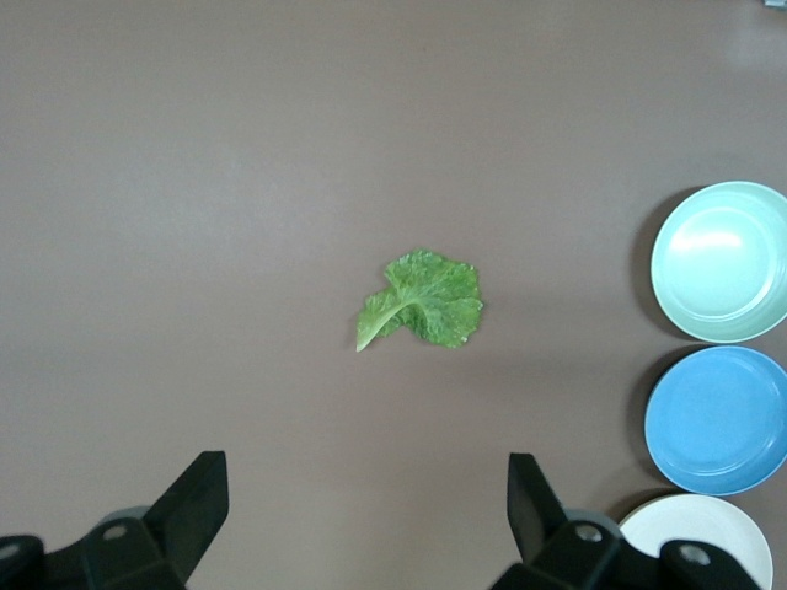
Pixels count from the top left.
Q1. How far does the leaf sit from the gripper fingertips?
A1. 438 millimetres.

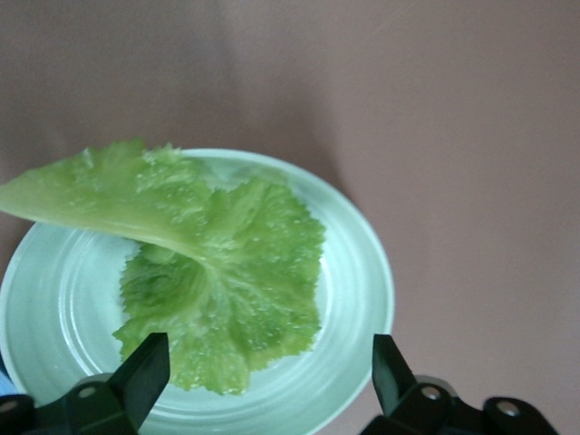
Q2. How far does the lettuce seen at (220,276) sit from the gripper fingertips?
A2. 45 millimetres.

